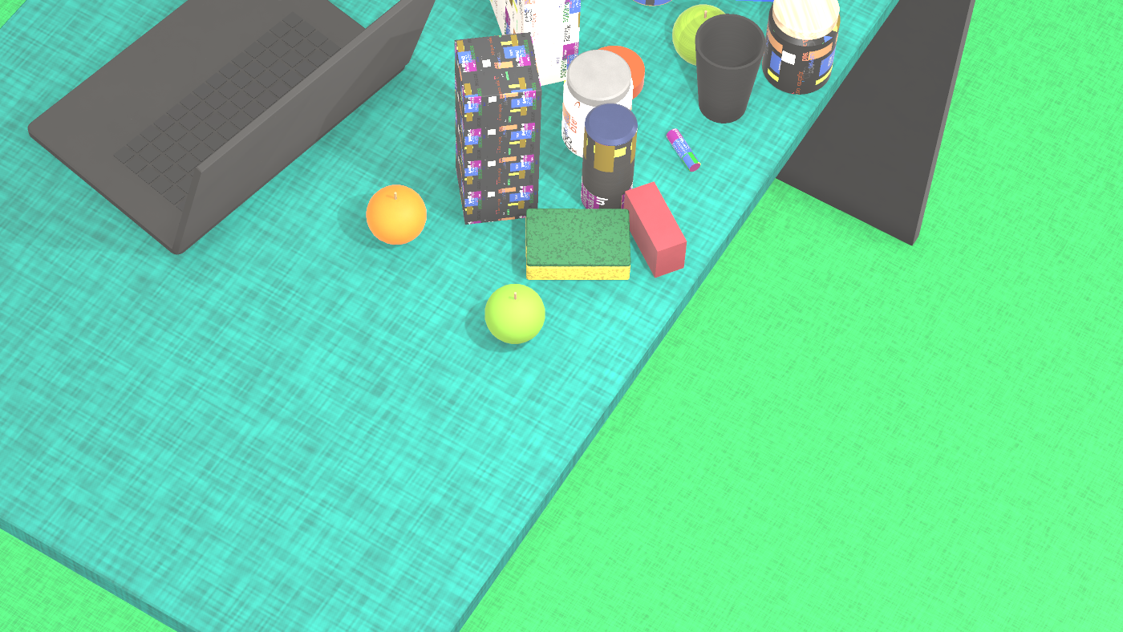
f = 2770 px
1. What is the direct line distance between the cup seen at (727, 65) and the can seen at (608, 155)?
0.23m.
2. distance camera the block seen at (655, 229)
2.81m.
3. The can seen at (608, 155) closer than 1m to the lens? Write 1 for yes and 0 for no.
0
